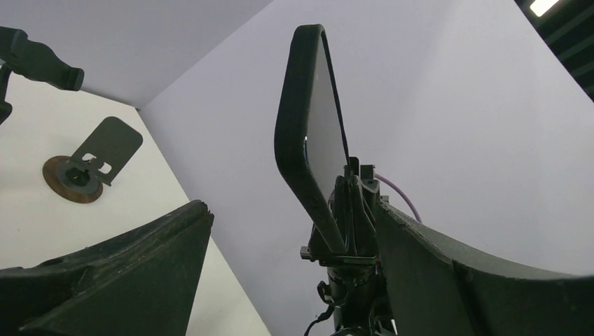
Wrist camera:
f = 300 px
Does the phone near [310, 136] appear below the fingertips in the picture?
no
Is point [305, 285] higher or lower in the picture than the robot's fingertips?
lower
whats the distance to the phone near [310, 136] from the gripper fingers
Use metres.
approx. 0.046 metres
